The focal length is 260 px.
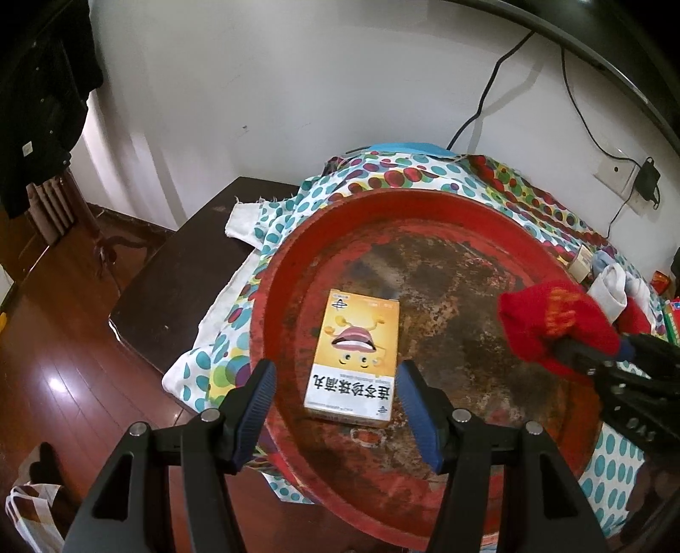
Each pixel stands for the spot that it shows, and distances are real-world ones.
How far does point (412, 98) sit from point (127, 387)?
1265 millimetres

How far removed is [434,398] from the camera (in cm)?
8.3

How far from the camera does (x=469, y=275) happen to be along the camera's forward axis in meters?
0.240

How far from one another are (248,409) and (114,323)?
0.458 meters

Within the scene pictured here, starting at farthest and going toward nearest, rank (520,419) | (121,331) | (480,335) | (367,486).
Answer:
(121,331)
(480,335)
(520,419)
(367,486)

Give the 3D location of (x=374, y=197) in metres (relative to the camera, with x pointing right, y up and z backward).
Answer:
(0.039, 0.098, -0.251)

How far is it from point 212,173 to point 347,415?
767mm

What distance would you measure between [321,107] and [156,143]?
2.099 feet

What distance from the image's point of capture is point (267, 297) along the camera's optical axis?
0.553 feet

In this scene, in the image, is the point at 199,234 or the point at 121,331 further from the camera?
the point at 199,234

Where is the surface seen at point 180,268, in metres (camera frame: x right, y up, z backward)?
(-0.286, 0.045, -0.417)

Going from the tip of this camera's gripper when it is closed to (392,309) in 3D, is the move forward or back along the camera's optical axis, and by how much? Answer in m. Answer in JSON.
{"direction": "forward", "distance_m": 0.046}

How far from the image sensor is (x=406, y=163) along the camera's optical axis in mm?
327

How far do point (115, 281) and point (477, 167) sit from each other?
4.392 ft

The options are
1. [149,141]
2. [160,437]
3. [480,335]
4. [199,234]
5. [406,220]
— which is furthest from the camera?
[149,141]

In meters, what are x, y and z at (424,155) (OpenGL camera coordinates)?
(0.134, 0.207, -0.337)

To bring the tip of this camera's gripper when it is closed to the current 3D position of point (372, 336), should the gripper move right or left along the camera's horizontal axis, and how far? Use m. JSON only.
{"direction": "right", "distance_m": 0.023}

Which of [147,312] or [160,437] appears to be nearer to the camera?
[160,437]

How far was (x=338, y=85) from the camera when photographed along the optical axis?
1.199ft

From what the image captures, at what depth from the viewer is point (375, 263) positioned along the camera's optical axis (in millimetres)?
241

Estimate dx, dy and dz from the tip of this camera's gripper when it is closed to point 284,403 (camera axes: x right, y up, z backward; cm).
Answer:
(-3.3, -3.7, -2.6)

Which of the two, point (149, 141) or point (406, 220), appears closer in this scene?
point (406, 220)

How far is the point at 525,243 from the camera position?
0.232 meters

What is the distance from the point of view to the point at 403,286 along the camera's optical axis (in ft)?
0.745

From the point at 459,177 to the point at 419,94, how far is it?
172 millimetres

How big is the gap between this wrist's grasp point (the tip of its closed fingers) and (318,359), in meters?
0.024

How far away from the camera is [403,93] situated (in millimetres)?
338
